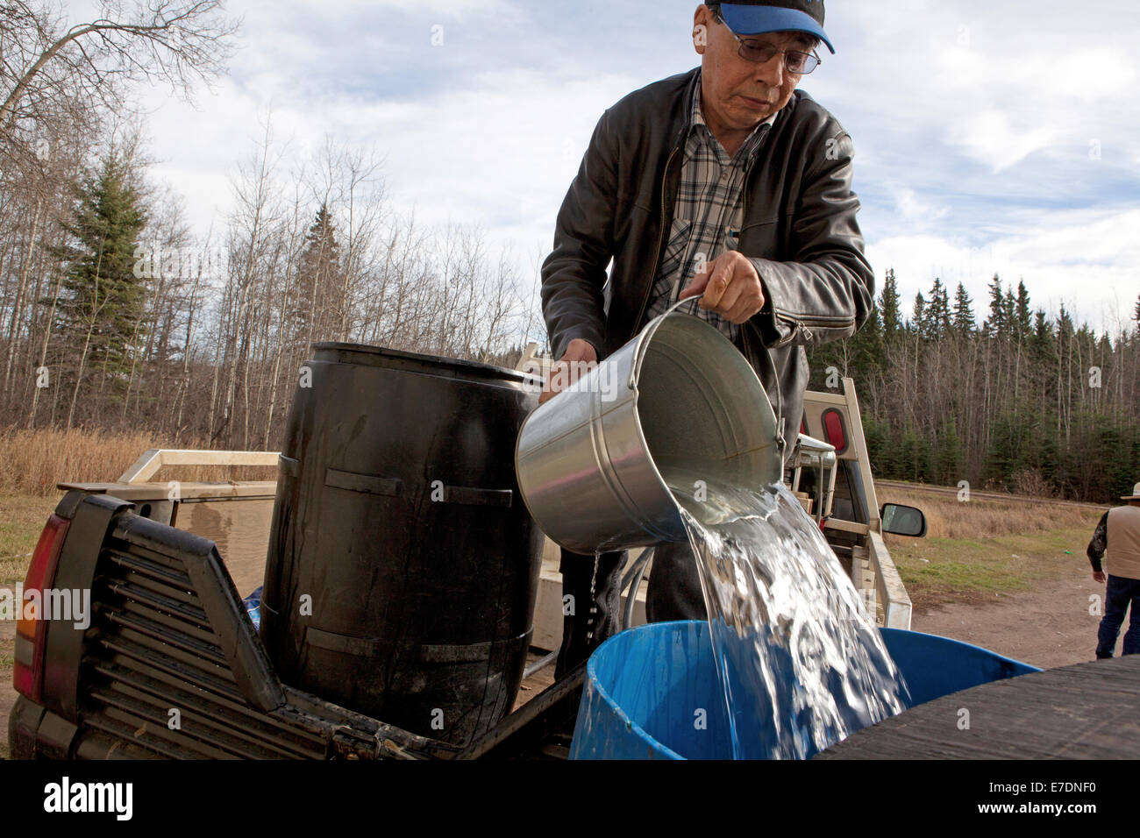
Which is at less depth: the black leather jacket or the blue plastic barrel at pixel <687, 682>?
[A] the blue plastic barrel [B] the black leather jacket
A
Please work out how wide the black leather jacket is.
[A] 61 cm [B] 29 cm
A
